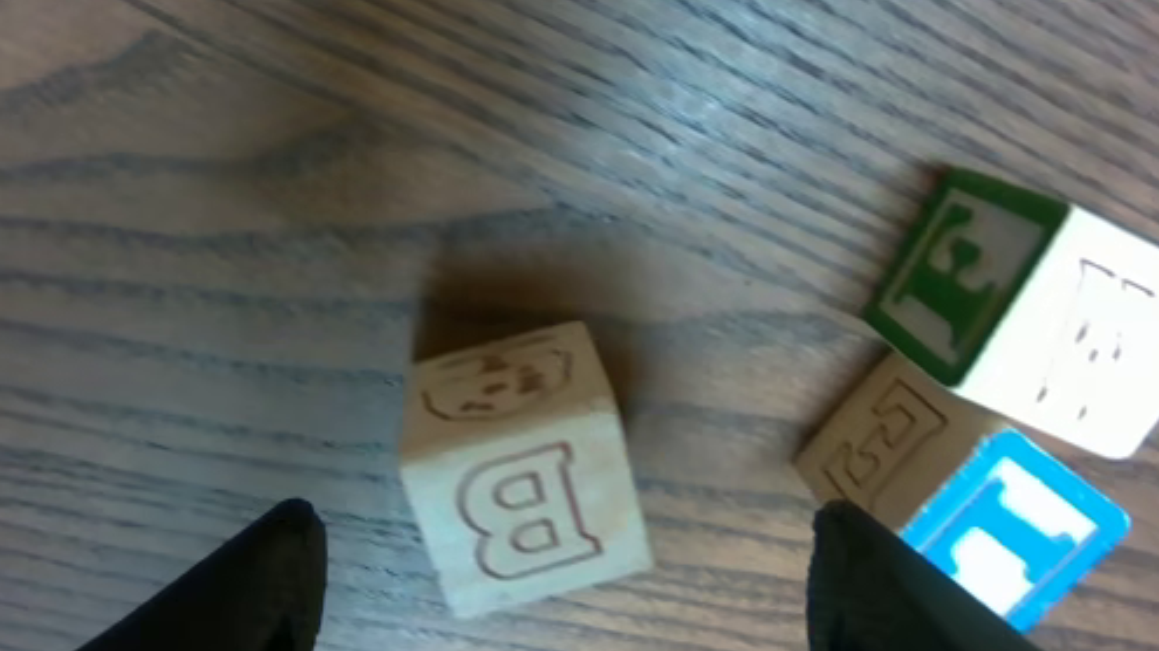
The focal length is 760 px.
Operator: At what distance from the camera does the lettered block at (x=518, y=483) appear? Report lengths in millimeters. Leave out the unit.
Robot: 102
Operator: What's the grasp width for the lettered block at (x=518, y=483)? Report lengths in millimeters. Leave out the unit.
Robot: 29
Operator: Say how far the small pale block at (x=914, y=453) is from the lettered block at (x=518, y=483). Report lengths in millimeters. Leave out the unit.
Robot: 61
